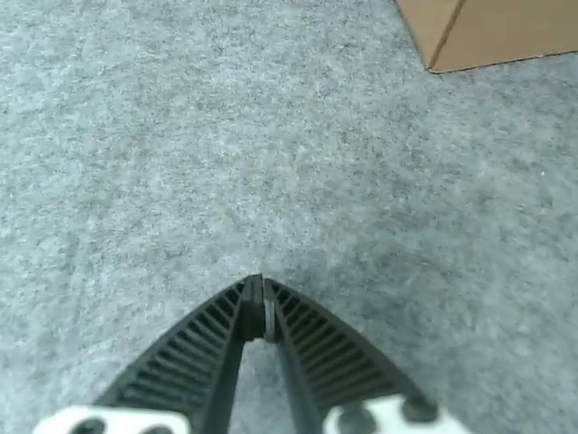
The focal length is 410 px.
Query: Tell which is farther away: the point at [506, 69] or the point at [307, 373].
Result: the point at [506, 69]
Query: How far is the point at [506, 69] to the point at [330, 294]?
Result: approx. 6.5 inches
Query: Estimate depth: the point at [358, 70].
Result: approx. 8.7 inches
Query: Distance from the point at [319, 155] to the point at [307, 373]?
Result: approx. 5.0 inches
